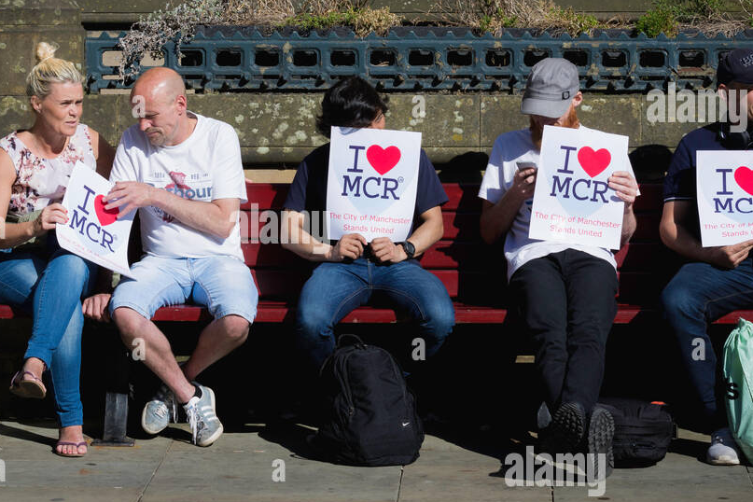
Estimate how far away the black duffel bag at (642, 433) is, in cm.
661.7
